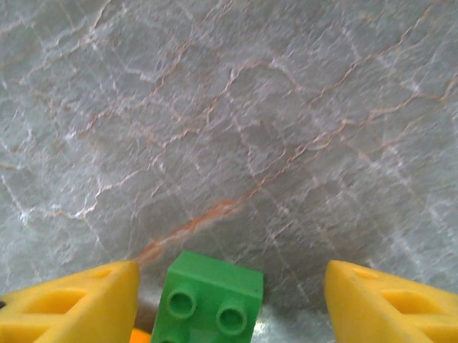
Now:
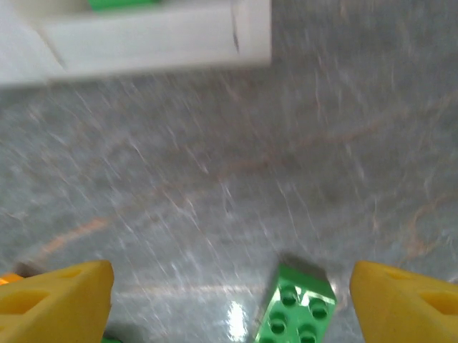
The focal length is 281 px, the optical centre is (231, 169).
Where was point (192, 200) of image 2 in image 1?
[396, 145]
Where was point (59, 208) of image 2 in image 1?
[152, 191]
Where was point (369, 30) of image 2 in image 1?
out of view
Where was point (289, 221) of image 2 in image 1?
out of view
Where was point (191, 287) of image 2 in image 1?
hidden
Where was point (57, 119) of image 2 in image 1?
[135, 42]
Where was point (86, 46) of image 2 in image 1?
out of view
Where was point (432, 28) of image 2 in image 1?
out of view
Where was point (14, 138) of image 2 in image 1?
[63, 85]
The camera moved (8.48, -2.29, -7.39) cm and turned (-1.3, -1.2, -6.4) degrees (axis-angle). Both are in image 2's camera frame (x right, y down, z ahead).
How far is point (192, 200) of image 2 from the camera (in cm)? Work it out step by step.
Same point in image 1: (396, 145)
Lens distortion: small
Without the rotation = (396, 145) rotated by (1.3, 1.2, 6.4) degrees = (406, 157)
Shift in x = 406 − 192 = 214 px
Pixels from centre = 406 − 231 = 175 px
Depth = (focal length × move right − pixels from centre × move ahead) ÷ shift = (281 × 8.48 − 175 × (-7.39)) ÷ 214 = (2382.88 − (-1293.25)) ÷ 214 = 3676.13 ÷ 214 = 17.2 cm
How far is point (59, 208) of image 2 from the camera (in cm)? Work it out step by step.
Same point in image 1: (152, 191)
Lens distortion: small
Without the rotation = (152, 191) rotated by (1.3, 1.2, 6.4) degrees = (157, 176)
Shift in x = 157 − 59 = 98 px
Pixels from centre = 157 − 231 = -74 px
Depth = (focal length × move right − pixels from centre × move ahead) ÷ shift = (281 × 8.48 − (-74) × (-7.39)) ÷ 98 = (2382.88 − 546.86) ÷ 98 = 1836.02 ÷ 98 = 18.7 cm
